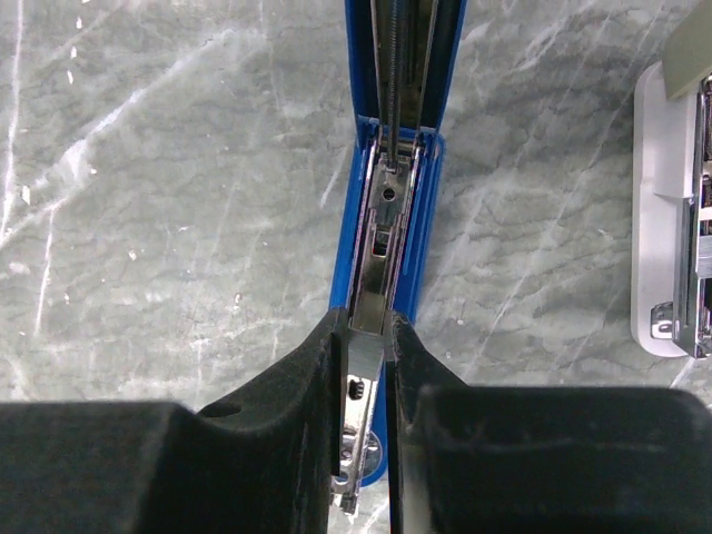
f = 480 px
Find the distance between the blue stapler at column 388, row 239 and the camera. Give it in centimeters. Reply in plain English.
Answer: The z-distance from the camera to the blue stapler at column 388, row 239 is 15.1 cm.
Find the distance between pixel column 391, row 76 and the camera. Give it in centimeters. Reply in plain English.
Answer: The z-distance from the camera to pixel column 391, row 76 is 12.1 cm.
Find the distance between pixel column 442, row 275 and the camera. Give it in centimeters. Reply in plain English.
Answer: The z-distance from the camera to pixel column 442, row 275 is 18.8 cm.
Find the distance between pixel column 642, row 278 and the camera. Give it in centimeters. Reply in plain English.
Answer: The z-distance from the camera to pixel column 642, row 278 is 16.7 cm.
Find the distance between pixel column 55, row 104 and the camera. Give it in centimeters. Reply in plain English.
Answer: The z-distance from the camera to pixel column 55, row 104 is 19.3 cm.
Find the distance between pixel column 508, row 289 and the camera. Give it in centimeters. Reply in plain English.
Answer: The z-distance from the camera to pixel column 508, row 289 is 18.6 cm.
